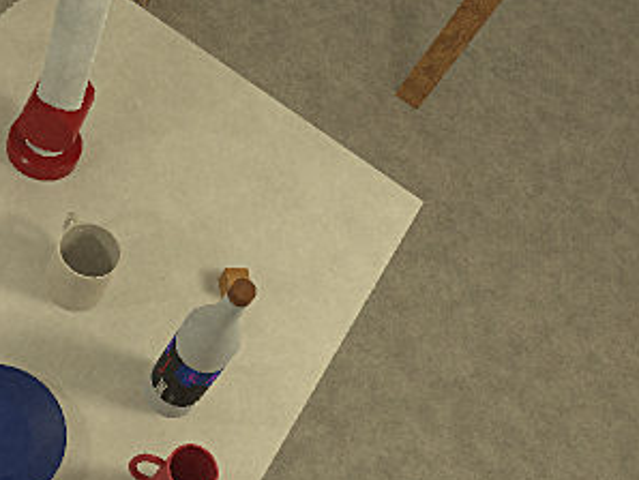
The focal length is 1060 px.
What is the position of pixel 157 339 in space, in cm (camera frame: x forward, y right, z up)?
(149.3, -22.8, -14.2)

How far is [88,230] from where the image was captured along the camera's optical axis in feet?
4.736

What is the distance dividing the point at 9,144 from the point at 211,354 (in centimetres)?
48.9

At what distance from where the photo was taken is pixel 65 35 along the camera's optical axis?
132.9 centimetres

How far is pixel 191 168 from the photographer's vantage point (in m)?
1.676

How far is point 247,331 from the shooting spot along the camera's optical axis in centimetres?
156.2

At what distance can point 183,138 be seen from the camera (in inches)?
66.95

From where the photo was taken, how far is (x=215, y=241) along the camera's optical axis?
1621 millimetres

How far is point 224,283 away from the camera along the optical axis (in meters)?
1.564

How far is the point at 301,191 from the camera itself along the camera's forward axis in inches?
68.56

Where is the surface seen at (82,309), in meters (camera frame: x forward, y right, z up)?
(1.460, -0.330, -0.098)

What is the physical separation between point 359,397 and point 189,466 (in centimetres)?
118.8
